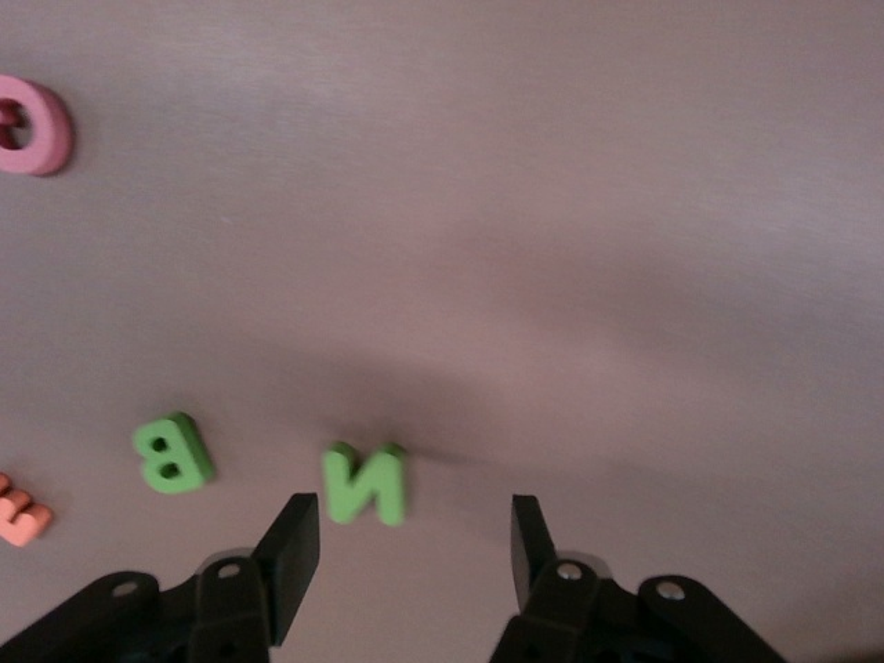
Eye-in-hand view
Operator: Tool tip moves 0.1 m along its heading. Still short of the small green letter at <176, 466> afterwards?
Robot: No.
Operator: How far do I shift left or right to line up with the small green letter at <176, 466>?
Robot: The side offset from the fingertips to the small green letter at <176, 466> works out to 10.3 cm left.
